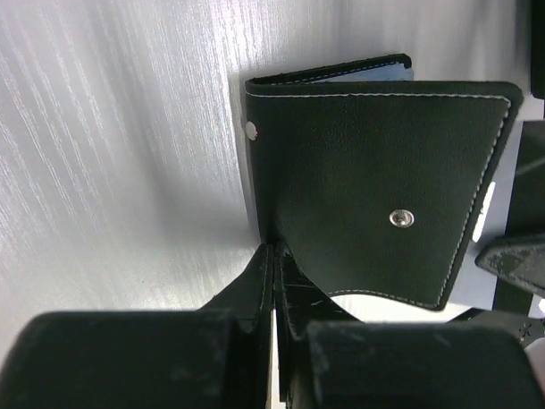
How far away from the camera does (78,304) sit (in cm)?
12.4

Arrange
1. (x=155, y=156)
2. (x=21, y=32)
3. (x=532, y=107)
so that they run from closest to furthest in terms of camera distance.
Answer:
1. (x=21, y=32)
2. (x=155, y=156)
3. (x=532, y=107)

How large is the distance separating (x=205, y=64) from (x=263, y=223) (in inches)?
2.51

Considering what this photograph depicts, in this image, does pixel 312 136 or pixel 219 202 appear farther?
pixel 219 202

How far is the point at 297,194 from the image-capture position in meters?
0.13

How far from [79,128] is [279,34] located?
7.0 centimetres

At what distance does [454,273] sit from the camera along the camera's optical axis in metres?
0.12

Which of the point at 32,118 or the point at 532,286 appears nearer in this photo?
the point at 32,118

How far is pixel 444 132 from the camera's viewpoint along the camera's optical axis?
0.10 m

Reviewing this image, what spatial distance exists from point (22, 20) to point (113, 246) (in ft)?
0.23

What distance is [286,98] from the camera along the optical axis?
0.11m

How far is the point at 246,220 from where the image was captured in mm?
143

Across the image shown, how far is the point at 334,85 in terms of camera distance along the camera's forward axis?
3.97 inches

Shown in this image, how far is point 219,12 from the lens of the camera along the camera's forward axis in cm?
10.6

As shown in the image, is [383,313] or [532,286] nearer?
[532,286]

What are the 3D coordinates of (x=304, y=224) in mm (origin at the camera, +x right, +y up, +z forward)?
(12, -8, 134)

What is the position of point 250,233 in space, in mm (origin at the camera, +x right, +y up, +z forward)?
(-9, -12, 147)

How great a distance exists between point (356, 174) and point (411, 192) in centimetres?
1.8

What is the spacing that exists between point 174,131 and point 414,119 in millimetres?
74

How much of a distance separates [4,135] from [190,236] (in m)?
0.07

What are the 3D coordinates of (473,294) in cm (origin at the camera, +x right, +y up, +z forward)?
(8.2, -3.7, 14.0)

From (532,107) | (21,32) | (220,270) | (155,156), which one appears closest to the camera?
(21,32)

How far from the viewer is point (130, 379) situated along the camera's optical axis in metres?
0.03
